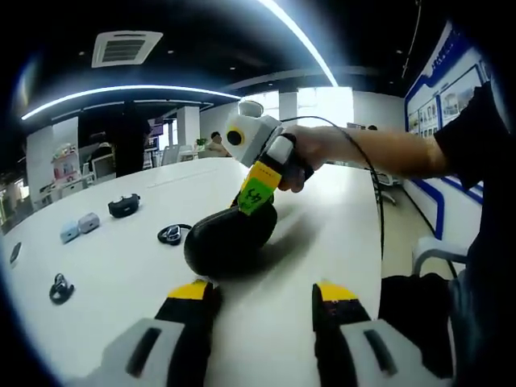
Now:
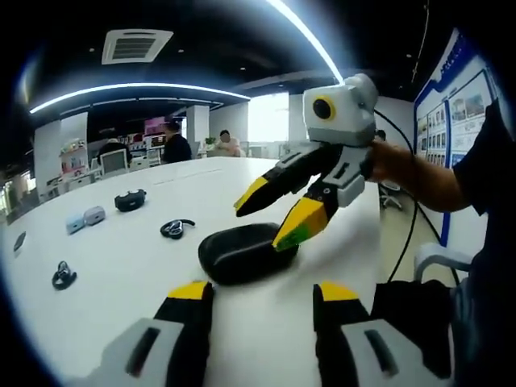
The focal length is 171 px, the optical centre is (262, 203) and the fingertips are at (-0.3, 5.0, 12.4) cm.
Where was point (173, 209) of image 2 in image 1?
[168, 212]
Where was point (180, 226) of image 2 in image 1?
[178, 232]
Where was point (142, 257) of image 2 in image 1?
[140, 266]
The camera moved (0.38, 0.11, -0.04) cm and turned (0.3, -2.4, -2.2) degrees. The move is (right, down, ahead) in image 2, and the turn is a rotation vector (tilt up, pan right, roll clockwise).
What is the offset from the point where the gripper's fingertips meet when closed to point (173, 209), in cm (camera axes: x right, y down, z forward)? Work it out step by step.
Match in image 1: (168, 212)
Lens distortion: too large to triangulate
Depth by eye ≈ 27.5 cm
Right of the camera ≈ -15.7 cm
Down from the camera ≈ 1.0 cm
Offset = (right, down, depth) − fingertips = (-15.7, 1.0, 27.5) − (-0.3, 5.0, 12.4) = (-15.4, -4.0, 15.1) cm
Between the fingers? no
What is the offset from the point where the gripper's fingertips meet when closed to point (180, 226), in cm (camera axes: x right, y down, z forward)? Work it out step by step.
Match in image 1: (178, 232)
Lens distortion: small
With the camera's turn undone = (178, 232) rotated by (-0.3, 2.4, 2.2) degrees = (186, 229)
Shift in x = 186 − 180 = 6 px, too small to triangulate
Depth by eye ≈ 19.7 cm
Right of the camera ≈ -10.4 cm
Down from the camera ≈ 3.0 cm
Offset = (right, down, depth) − fingertips = (-10.4, 3.0, 19.7) − (-0.3, 5.0, 12.4) = (-10.1, -2.0, 7.3) cm
Between the fingers? no
